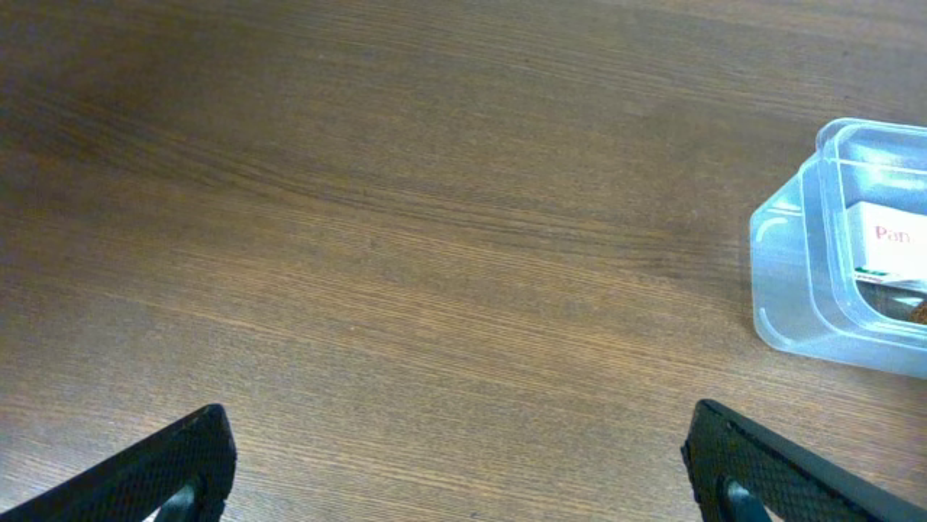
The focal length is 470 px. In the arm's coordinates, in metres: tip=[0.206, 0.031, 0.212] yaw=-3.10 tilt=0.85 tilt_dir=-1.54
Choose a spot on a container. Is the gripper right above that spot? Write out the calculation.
Container: at (829, 316)
Spot straight below the gripper: (458, 446)
Offset right in the image ≈ 0.207 m
Offset up in the image ≈ 0.066 m
Image right, in the arm's axes = (cos(yaw), sin(yaw)) = (cos(-3.10), sin(-3.10)) = (-0.999, -0.042)
Image up, in the arm's axes = (-sin(yaw), cos(yaw)) = (0.042, -0.999)
Move = offset right × image right + offset up × image up = 0.207 × (-0.999, -0.042) + 0.066 × (0.042, -0.999) = (-0.204, -0.075) m
Target = tip + move = (0.206, 0.031) + (-0.204, -0.075) = (0.002, -0.044) m
Length of the move = √((-0.204)² + (-0.075)²) = 0.217 m
Lined up (within 0.02 m)? 0.217 ≥ 0.02, so no
